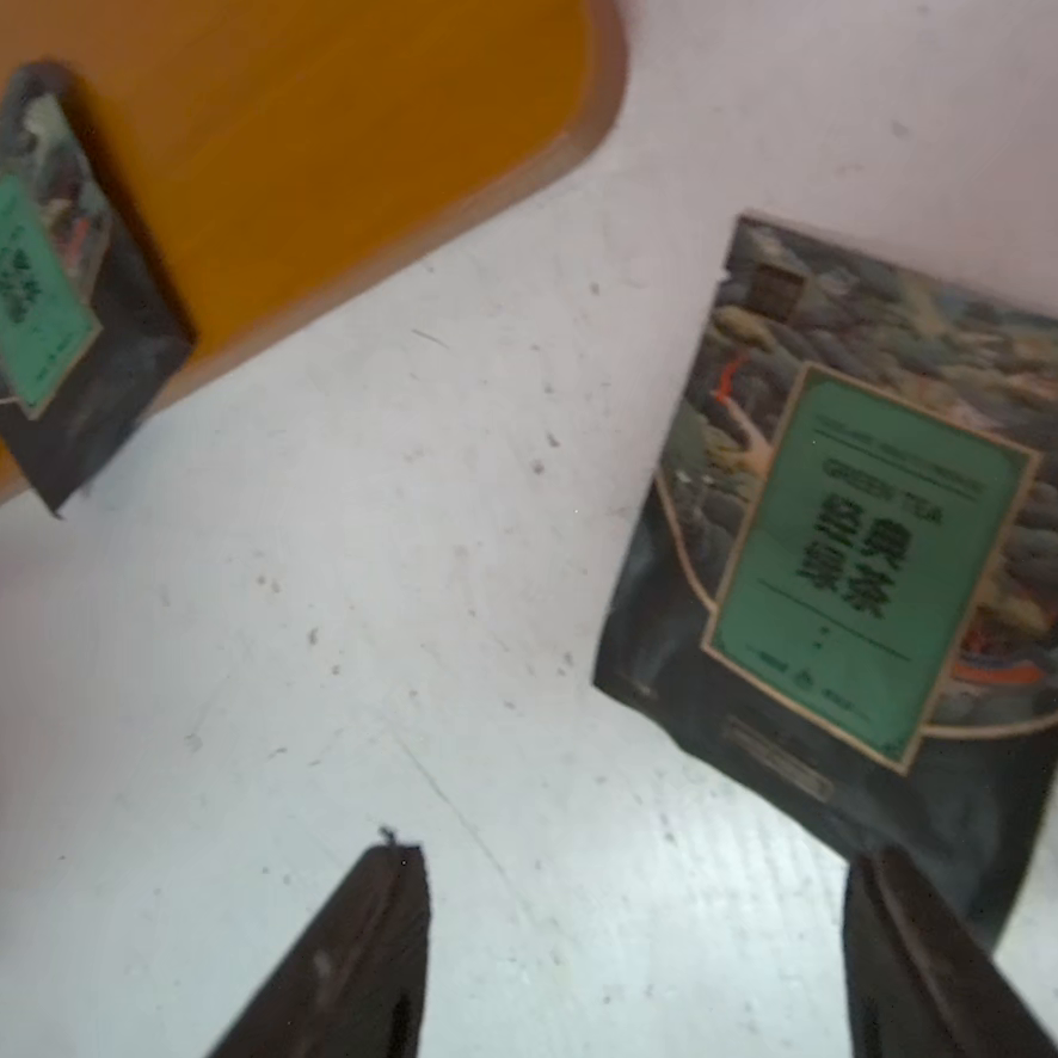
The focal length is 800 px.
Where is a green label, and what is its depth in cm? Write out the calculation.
Location: (891, 491)
Edge pixels: (800, 709), (921, 411)
Apparent size = √((921 − 800)² + (709 − 411)²) = 322 px
True size ≈ 5.0 cm
Distance from the camera = focal length × true size / apparent size = 800 × 5.0 / 322 = 12.4 cm
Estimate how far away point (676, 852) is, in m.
0.15
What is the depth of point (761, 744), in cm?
13.8
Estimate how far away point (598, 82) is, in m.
0.14
